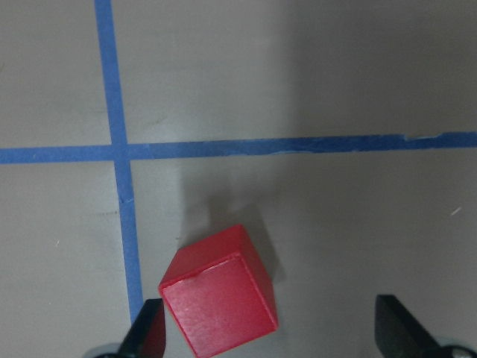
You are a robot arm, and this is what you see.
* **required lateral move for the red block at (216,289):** Left
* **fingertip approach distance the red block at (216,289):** 17 mm
